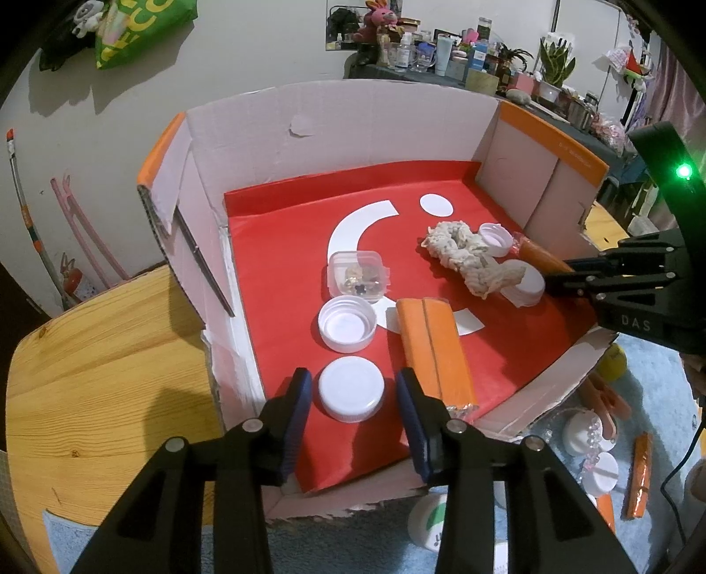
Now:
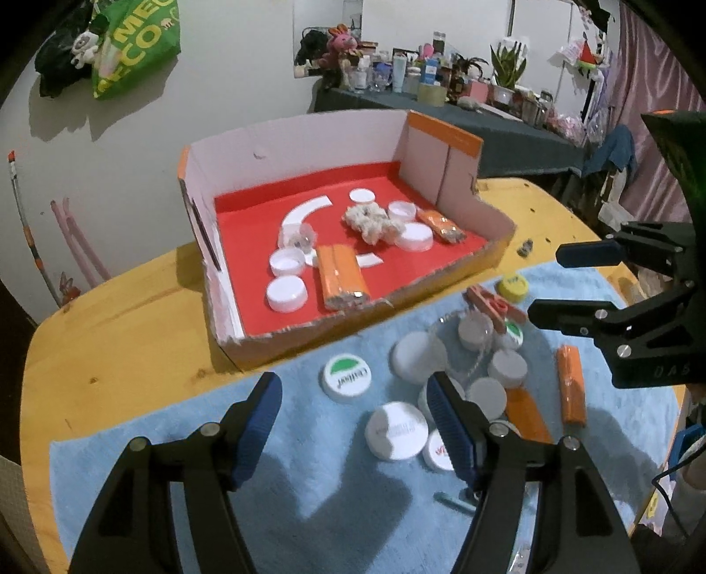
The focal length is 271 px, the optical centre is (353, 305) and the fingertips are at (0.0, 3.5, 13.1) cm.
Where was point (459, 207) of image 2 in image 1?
[557, 240]
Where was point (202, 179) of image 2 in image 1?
[205, 164]
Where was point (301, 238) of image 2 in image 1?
[364, 276]
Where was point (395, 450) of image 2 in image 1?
out of view
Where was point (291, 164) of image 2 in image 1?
[345, 150]
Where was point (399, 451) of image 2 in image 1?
out of view
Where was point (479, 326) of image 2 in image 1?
[589, 431]
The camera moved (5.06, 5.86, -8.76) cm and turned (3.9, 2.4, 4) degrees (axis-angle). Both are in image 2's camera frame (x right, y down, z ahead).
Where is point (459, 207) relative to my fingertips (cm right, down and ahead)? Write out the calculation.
Match in image 1: (557, 240)
Lens distortion: too large to triangulate
Estimated depth ≈ 29.3 cm
Right of the camera ≈ 12.7 cm
Down from the camera ≈ -11.8 cm
Offset = (right, down, depth) − fingertips = (12.7, -11.8, 29.3) − (0.0, 3.5, 13.1) = (12.7, -15.3, 16.2) cm
If I closed now, would that point be between the fingertips? no
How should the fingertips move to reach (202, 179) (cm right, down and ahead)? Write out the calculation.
Match in image 1: (205, 164)
Lens distortion: too large to triangulate
Estimated depth ≈ 23.9 cm
Right of the camera ≈ -16.5 cm
Down from the camera ≈ -13.8 cm
Offset = (right, down, depth) − fingertips = (-16.5, -13.8, 23.9) − (0.0, 3.5, 13.1) = (-16.5, -17.3, 10.8) cm
If I closed now, would that point be between the fingertips? no
